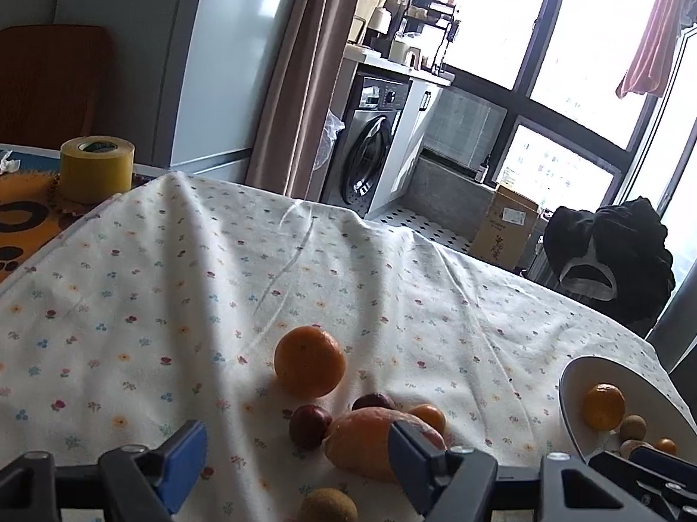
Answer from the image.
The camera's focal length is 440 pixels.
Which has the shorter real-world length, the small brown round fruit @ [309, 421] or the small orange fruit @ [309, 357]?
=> small brown round fruit
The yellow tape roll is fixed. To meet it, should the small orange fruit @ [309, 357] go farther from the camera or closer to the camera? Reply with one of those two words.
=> farther
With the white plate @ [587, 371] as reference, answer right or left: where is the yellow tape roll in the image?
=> left
